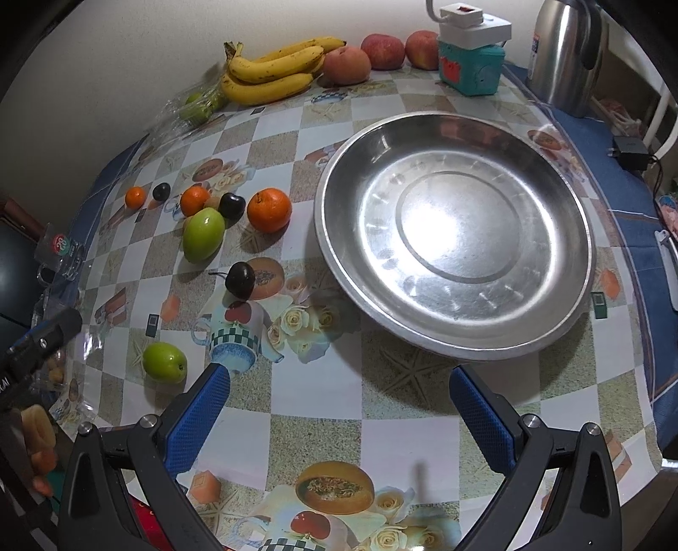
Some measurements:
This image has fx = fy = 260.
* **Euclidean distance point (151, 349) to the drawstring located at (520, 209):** not found
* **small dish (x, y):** not in frame
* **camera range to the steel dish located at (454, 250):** 18.4 cm
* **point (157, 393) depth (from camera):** 19.3 cm
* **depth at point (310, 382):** 17.3 cm
